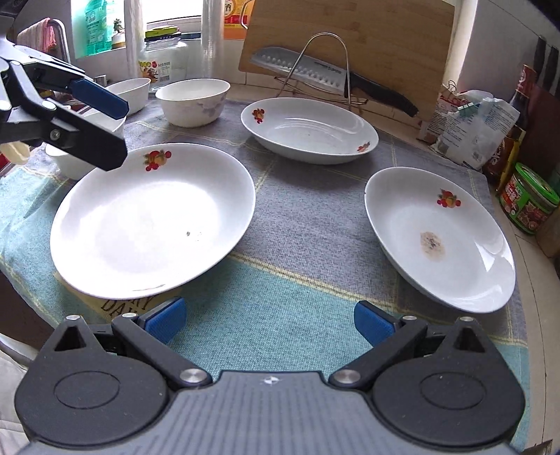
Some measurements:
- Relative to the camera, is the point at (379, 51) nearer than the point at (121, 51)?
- Yes.
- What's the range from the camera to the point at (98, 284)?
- 15.1 centimetres.
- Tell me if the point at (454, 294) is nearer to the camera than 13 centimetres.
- No.
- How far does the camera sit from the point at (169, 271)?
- 17.8 centimetres.
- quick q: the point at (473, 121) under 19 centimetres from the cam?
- No.
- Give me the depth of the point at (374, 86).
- 33.5 centimetres.
